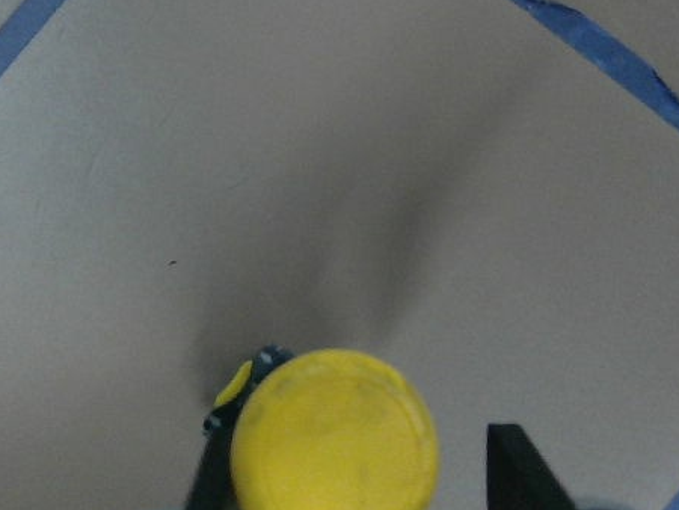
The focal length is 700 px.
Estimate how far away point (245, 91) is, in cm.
21.1
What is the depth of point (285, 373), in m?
0.141
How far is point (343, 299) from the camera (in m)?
0.206
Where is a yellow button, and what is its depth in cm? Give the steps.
Location: (334, 441)
Endpoints: (231, 460), (438, 460)
Size in the image = 438 - 231 = 207 px
True size ≈ 3.9 cm
Depth = focal length · true size / size in the image = 700 · 3.9 / 207 = 13.2 cm
